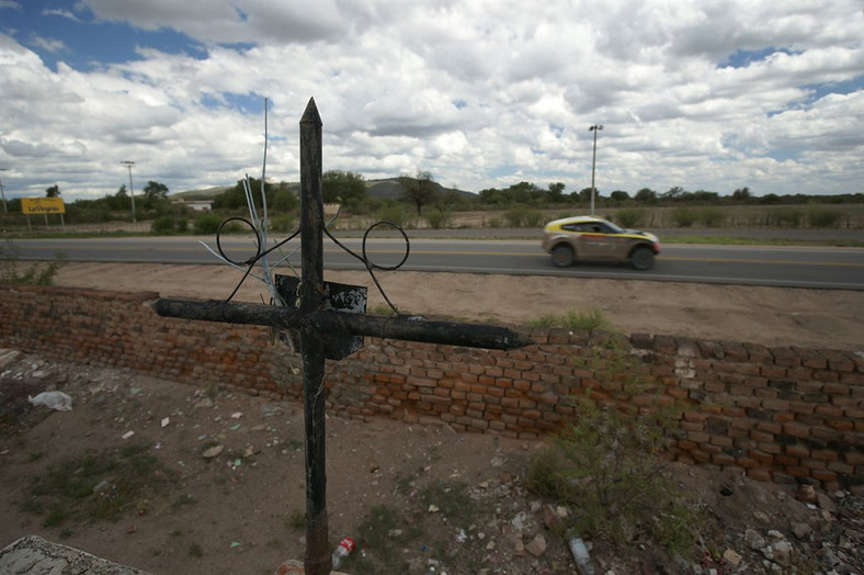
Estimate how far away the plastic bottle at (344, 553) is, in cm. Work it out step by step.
Edge pixels: (354, 540), (332, 565)
Physical size ≈ 28.5 cm
Apparent size = √((354 - 332)² + (565 - 540)²) = 33 px
Focal length ≈ 460 px
Distance = focal length × physical size / apparent size = 460 × 28.5 / 33 = 397.3 cm
